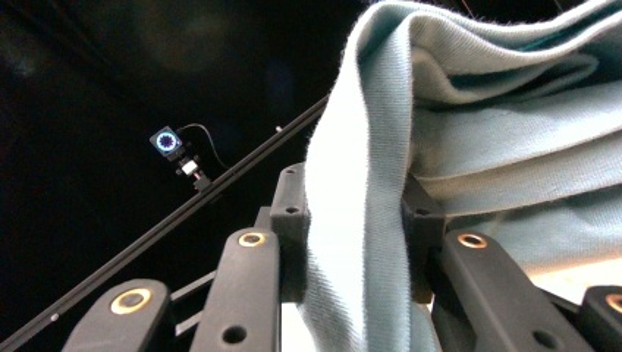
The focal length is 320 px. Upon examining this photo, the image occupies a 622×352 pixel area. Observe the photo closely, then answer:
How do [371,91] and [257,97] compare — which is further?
[257,97]

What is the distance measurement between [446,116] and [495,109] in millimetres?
16

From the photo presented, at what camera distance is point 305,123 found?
1.07 metres

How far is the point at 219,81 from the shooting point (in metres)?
1.02

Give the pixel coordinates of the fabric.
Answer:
(367, 220)

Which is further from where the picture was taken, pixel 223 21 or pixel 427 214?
pixel 223 21

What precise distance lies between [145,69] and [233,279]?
3.611ft

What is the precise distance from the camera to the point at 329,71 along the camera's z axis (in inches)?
43.58

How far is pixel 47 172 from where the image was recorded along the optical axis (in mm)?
928

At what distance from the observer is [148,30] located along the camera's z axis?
38.43 inches

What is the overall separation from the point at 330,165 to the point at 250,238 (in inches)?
1.03

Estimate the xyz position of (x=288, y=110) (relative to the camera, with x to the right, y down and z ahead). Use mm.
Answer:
(-75, -218, 1074)

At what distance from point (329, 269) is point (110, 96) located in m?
1.11

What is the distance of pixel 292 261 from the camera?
0.256 ft

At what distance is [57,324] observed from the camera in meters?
0.91

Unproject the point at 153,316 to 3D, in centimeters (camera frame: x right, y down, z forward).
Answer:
(-2.6, 2.4, 5.3)

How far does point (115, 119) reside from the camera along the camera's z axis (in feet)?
3.17

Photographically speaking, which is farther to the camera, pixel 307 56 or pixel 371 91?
pixel 307 56
